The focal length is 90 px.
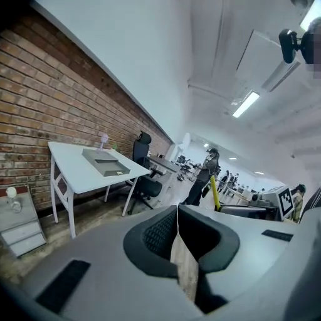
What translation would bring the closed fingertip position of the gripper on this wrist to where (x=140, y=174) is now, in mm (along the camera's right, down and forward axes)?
(-204, 73, 741)

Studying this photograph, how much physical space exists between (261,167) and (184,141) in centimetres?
364.0

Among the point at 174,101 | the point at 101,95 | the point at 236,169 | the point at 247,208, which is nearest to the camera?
the point at 247,208

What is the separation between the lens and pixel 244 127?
2649mm

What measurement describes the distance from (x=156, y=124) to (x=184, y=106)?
1294 mm

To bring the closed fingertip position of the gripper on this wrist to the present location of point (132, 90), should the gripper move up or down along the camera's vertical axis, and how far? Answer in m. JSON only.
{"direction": "up", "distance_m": 0.764}

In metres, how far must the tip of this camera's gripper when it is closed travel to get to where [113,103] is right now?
1.137

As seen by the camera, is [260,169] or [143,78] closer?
[143,78]

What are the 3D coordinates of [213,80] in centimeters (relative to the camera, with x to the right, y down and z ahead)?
(119.5, -194.9, 163.4)

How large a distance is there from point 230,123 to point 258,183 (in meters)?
3.436

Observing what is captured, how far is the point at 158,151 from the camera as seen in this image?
8.968 feet

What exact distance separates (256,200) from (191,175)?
15.190 feet

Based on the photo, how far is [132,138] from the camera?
4.849 ft

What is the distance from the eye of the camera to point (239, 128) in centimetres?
274.8

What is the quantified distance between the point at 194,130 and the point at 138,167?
3.193 metres

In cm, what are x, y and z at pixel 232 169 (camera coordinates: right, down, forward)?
(339.5, 47.7, 371.3)

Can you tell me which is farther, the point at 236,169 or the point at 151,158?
the point at 236,169

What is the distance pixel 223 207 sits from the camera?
137 millimetres

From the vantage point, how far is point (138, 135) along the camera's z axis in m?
1.571

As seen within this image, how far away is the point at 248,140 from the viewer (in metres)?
2.671

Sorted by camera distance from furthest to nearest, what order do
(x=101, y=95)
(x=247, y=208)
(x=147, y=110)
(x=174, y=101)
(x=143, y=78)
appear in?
1. (x=174, y=101)
2. (x=147, y=110)
3. (x=143, y=78)
4. (x=101, y=95)
5. (x=247, y=208)

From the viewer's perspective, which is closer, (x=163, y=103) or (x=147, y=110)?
(x=147, y=110)

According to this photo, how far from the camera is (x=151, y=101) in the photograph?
1183 mm

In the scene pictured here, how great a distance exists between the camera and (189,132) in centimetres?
357.7

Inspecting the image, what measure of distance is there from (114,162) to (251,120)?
385.4 cm

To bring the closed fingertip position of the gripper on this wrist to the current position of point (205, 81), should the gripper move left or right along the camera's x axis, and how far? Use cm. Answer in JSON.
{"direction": "right", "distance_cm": 102.5}

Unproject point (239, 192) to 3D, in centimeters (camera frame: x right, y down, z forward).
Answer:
(268.8, 112.9, 250.9)
